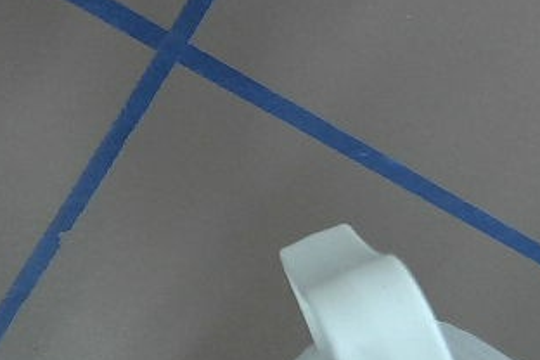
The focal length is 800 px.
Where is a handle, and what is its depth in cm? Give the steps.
Pixel: (367, 312)
Edges: (325, 354), (429, 308)
Size in pixels = sqrt((429 - 325)**2 + (354 - 308)**2) = 114 px
Real size ~ 2.2 cm
Distance from the camera = focal length * real size / size in pixels = 800 * 2.2 / 114 = 15.4 cm
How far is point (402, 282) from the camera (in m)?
0.158
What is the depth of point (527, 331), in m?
0.459
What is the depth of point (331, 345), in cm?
15.6
